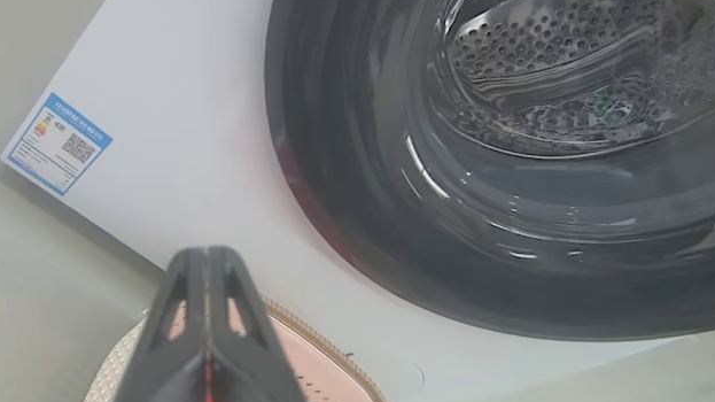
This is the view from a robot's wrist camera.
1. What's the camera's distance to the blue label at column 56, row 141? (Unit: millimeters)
492
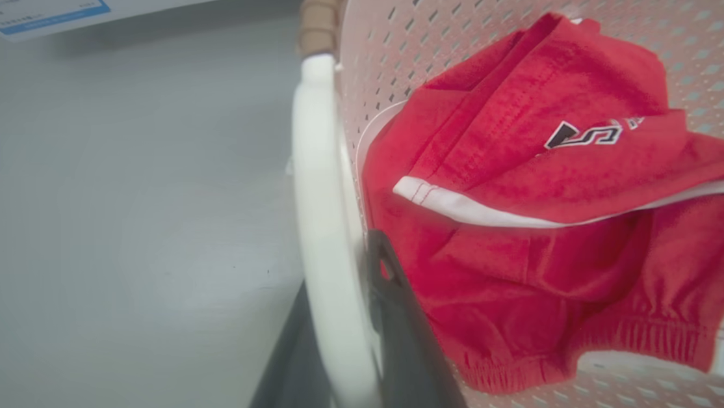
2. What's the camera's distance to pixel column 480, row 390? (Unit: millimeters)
164
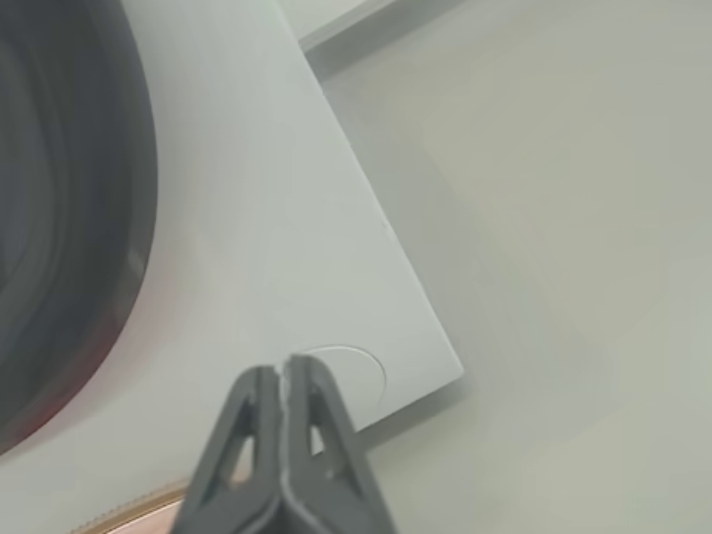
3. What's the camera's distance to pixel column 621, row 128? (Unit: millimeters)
744
